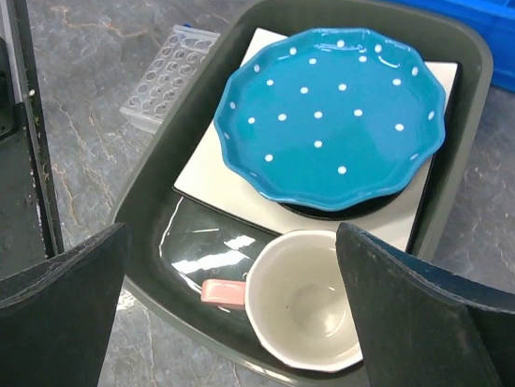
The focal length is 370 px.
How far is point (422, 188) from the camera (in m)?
0.306
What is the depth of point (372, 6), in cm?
36.3
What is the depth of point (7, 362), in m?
0.071
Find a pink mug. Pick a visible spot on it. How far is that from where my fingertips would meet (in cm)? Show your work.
Where the fingertips would meet: pixel (232, 235), depth ~ 14.9 cm
Pink mug: pixel (305, 309), depth ~ 30.8 cm
Forward = object depth - fingertip depth = 30.8 - 14.9 = 15.9 cm
Right of the fingertips ~ 6.0 cm
Down from the fingertips ~ 8.5 cm
Straight-line distance = sqrt(forward**2 + right**2 + down**2) = sqrt(15.9**2 + 6.0**2 + 8.5**2) = 19.0 cm
